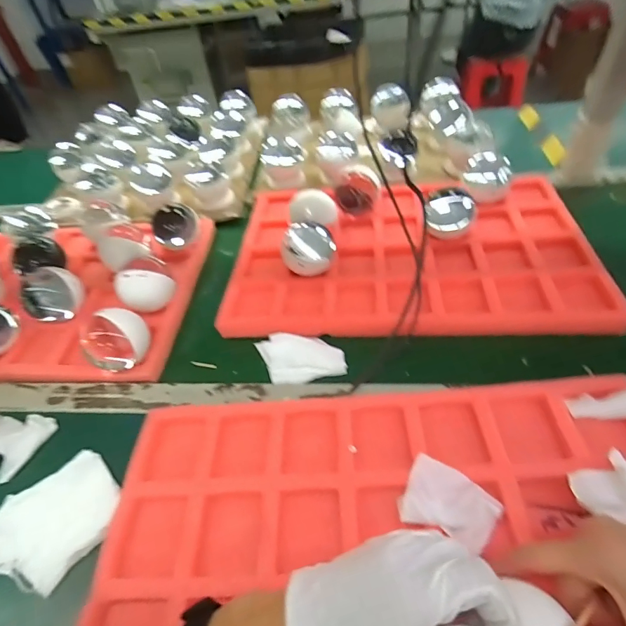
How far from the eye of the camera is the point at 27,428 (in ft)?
1.490

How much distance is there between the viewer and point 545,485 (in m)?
0.340

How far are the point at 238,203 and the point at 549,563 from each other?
26.62 inches

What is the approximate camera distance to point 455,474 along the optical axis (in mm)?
351

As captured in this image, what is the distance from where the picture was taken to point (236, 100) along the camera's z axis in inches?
35.43

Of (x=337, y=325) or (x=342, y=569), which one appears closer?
(x=342, y=569)

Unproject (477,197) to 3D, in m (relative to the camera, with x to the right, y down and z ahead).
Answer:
(0.262, -0.184, 0.628)

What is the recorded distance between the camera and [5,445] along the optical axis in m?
0.444

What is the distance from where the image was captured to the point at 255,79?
212.2cm

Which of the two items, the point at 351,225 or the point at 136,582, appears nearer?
the point at 136,582

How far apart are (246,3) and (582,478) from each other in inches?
109.72

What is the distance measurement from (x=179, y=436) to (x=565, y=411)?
0.383 metres

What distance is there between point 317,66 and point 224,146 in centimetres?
161.4

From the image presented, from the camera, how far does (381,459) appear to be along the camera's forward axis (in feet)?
1.223

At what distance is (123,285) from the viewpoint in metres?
0.535

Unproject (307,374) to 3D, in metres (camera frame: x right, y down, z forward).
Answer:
(-0.007, 0.075, 0.483)

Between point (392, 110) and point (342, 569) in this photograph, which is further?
point (392, 110)

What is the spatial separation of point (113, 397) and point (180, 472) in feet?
0.539

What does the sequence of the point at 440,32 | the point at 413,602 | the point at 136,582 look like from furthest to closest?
the point at 440,32 > the point at 136,582 > the point at 413,602

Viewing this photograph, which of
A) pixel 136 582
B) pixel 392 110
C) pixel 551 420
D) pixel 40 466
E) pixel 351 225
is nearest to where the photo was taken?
pixel 136 582

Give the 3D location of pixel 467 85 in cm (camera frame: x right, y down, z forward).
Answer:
(93.4, -137.5, 238.3)

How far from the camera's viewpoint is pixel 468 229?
1.940ft

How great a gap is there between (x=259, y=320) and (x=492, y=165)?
422mm
